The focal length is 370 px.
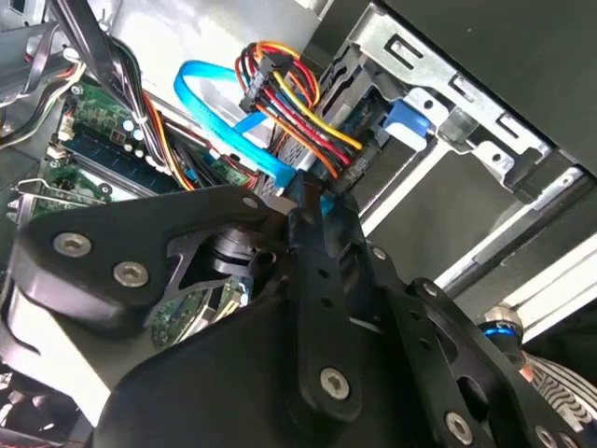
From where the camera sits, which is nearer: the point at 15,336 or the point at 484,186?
the point at 15,336

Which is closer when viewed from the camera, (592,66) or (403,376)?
(403,376)

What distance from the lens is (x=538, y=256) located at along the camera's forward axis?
0.147 m

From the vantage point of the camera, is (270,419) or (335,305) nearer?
(270,419)

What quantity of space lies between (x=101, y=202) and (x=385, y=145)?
0.275 metres

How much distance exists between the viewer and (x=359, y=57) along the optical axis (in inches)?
6.75

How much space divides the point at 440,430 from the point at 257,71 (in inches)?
4.85

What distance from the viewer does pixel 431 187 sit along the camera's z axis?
9.63 inches

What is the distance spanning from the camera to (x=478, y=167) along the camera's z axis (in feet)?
0.664

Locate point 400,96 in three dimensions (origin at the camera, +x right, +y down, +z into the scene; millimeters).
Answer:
(37, -44, 130)

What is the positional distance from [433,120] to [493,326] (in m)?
0.342

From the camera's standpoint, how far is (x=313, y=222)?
11.6 cm

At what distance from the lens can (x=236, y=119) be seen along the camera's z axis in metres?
0.299

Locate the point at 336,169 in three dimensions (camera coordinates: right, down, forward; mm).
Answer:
(16, -21, 149)

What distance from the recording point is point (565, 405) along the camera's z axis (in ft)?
2.087

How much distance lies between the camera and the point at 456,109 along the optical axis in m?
0.137

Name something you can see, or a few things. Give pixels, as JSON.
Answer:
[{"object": "blue flat cable", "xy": [213, 123]}]

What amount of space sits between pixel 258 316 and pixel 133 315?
0.082 ft
